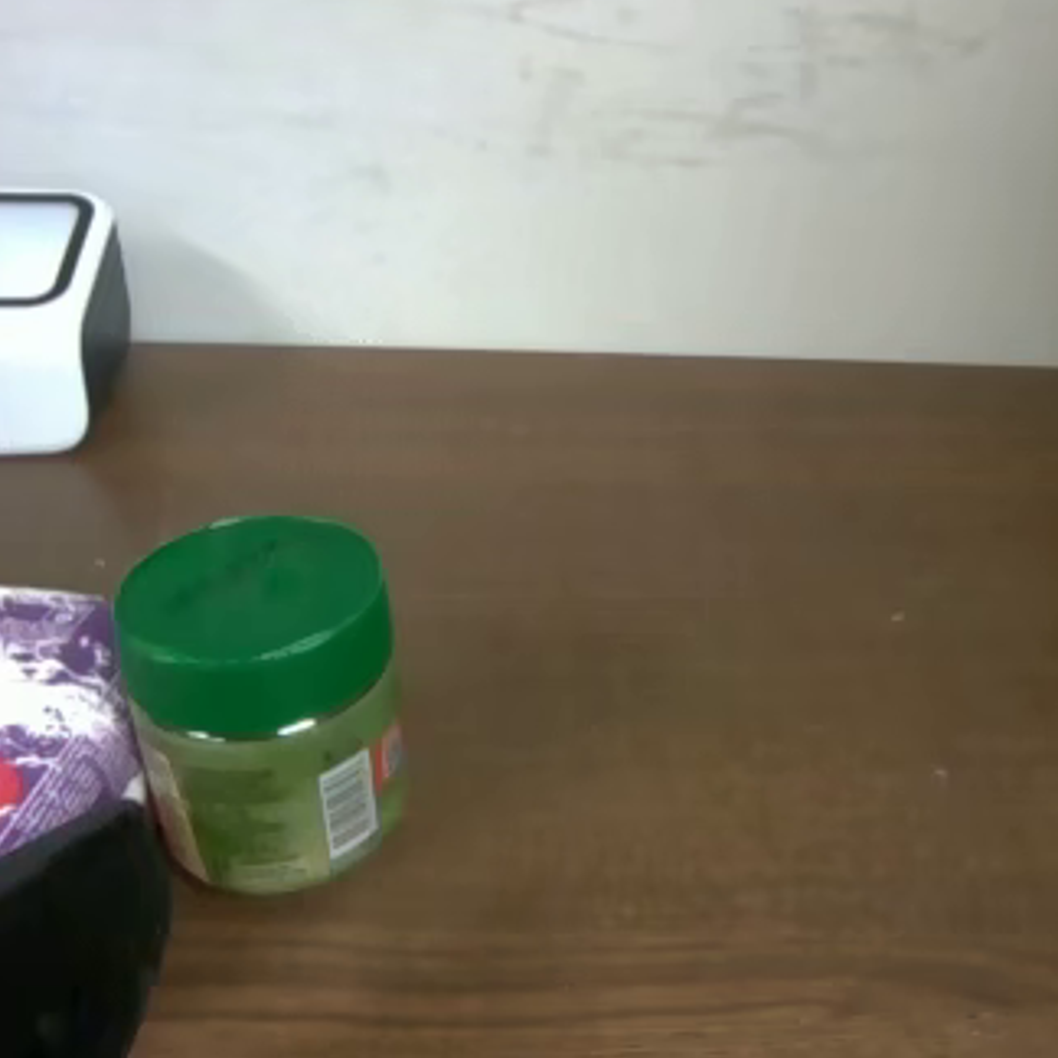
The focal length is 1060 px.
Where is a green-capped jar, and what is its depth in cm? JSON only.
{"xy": [256, 602], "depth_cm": 26.5}
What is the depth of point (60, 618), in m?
0.295
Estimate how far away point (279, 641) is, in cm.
25.4
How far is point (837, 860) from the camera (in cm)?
31.2
